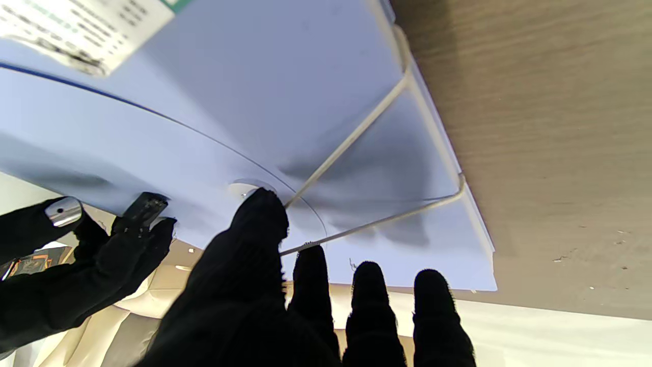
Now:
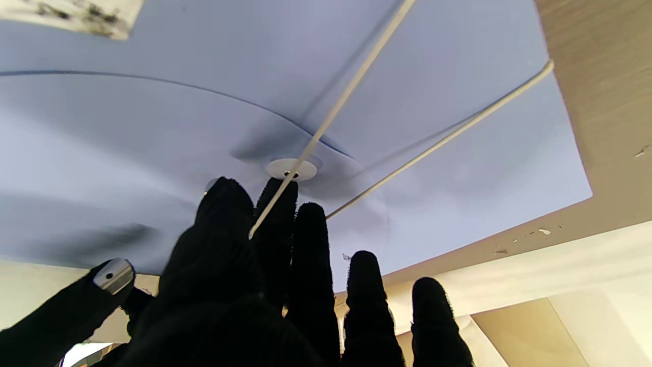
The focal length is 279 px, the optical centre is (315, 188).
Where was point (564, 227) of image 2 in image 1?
[490, 291]
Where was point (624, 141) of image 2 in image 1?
[543, 248]
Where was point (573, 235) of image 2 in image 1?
[499, 300]
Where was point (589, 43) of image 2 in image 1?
[510, 171]
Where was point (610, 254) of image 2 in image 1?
[524, 326]
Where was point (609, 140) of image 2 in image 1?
[530, 243]
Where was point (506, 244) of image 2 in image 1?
hidden
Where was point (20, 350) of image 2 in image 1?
out of view
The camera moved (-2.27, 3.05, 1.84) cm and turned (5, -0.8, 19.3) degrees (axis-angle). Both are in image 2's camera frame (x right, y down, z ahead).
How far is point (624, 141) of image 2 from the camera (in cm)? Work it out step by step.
Same point in image 1: (543, 248)
Lens distortion: too large to triangulate
Estimated depth ≈ 16.6 cm
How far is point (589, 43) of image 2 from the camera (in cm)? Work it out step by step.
Same point in image 1: (510, 171)
Lens distortion: small
Without the rotation = (510, 171) rotated by (-5, 0.8, -19.3) degrees = (501, 131)
Shift in x = 501 − 589 = -88 px
Pixels from centre = 501 − 315 = 186 px
Depth = (focal length × move right − pixels from centre × move ahead) ÷ shift = (279 × (-2.27) − 186 × 1.84) ÷ (-88) = (-633.33 − 342.24) ÷ (-88) = -975.57 ÷ (-88) = 11.1 cm
